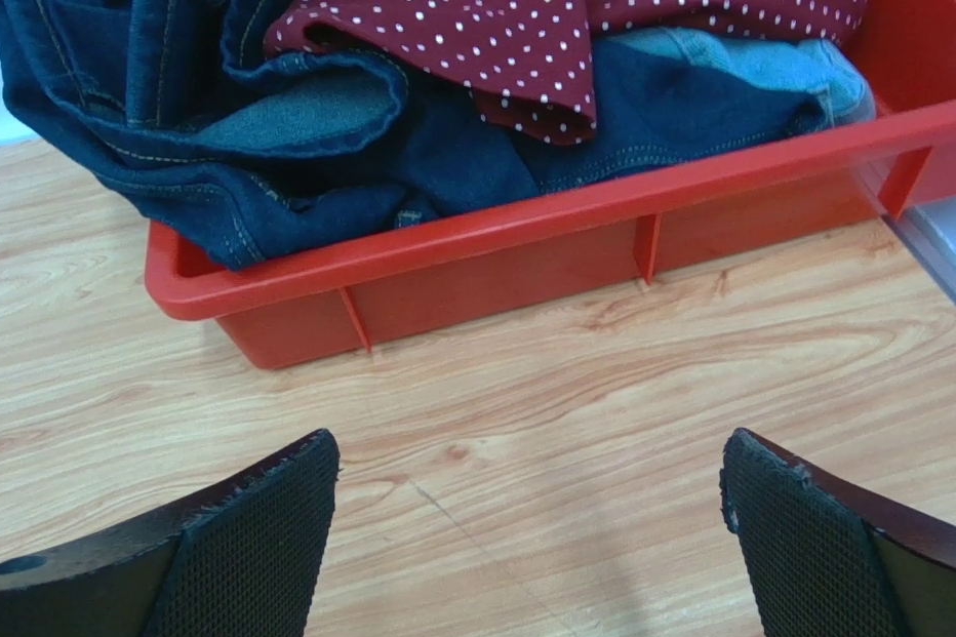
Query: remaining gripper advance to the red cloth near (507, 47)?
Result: About 0.196 m
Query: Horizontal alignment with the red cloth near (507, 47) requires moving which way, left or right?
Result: Left
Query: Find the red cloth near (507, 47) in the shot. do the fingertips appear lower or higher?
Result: Lower
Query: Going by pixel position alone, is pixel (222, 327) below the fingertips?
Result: No
